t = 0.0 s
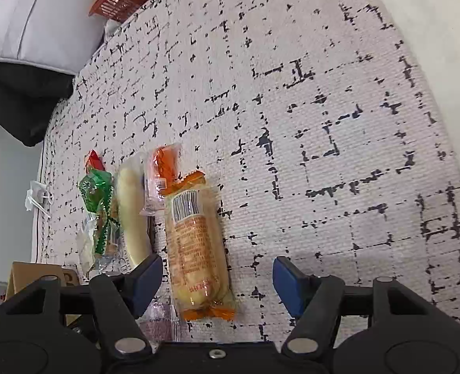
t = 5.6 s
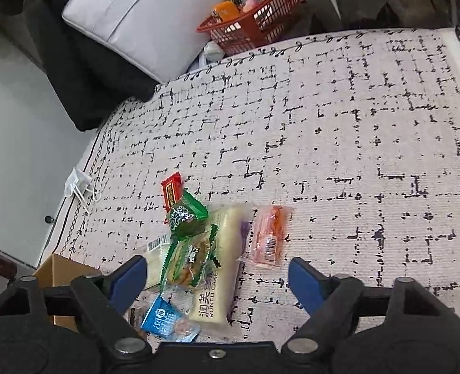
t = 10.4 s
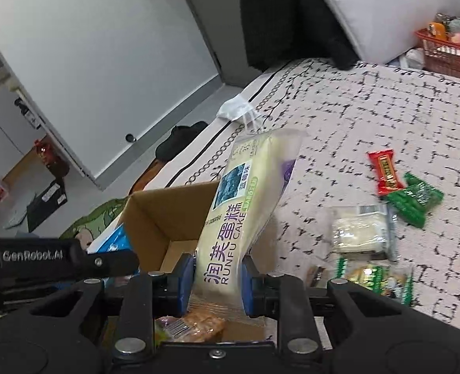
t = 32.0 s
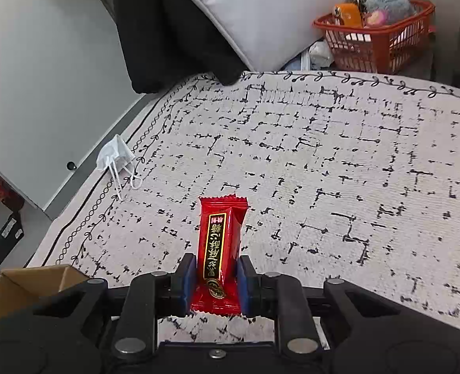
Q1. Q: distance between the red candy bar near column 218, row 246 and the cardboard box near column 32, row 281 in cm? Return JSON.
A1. {"answer_cm": 25.4}

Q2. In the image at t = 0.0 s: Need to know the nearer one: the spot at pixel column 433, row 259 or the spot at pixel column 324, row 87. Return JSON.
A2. {"answer": "spot at pixel column 433, row 259"}

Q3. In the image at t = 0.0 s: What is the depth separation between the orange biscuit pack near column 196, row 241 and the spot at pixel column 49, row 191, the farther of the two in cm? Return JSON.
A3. {"answer_cm": 29.7}

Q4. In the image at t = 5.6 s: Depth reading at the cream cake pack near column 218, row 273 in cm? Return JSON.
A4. {"answer_cm": 24.4}

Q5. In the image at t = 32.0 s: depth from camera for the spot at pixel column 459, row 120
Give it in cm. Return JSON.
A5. {"answer_cm": 24.0}

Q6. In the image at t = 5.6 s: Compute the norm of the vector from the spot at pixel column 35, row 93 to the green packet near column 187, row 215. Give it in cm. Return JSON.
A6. {"answer_cm": 143.6}

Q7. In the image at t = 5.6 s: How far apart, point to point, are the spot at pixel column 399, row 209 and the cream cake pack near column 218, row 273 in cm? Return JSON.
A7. {"answer_cm": 16.5}

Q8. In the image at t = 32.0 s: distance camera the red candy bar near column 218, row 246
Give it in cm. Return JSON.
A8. {"answer_cm": 14.2}

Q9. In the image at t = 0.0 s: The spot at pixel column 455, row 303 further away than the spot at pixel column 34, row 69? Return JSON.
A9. {"answer": false}

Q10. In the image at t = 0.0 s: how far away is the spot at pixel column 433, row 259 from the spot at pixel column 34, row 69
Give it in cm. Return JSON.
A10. {"answer_cm": 63.8}

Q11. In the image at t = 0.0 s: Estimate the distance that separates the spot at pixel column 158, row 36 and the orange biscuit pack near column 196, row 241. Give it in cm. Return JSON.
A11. {"answer_cm": 28.1}

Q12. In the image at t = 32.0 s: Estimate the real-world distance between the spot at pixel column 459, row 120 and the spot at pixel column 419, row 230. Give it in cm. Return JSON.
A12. {"answer_cm": 14.5}

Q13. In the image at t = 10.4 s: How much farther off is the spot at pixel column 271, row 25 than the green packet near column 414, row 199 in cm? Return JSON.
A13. {"answer_cm": 24.0}

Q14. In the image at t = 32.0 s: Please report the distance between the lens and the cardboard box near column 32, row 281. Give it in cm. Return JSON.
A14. {"answer_cm": 25.9}

